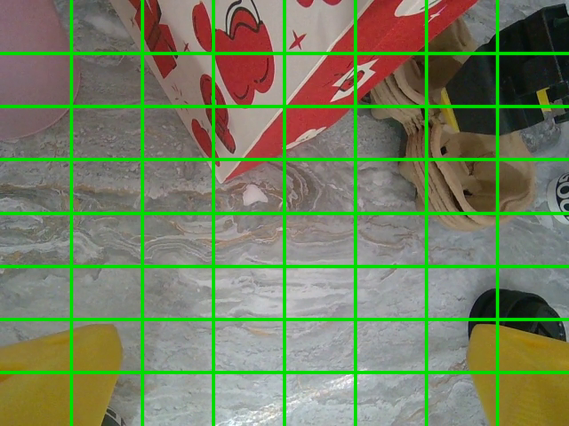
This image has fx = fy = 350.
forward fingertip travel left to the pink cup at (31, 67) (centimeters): 14.2
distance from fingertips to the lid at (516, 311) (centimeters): 32.4
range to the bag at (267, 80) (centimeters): 15.9
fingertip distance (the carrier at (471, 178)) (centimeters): 31.8
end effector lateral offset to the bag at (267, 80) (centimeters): 1.2 to the left
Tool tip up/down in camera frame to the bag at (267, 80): up
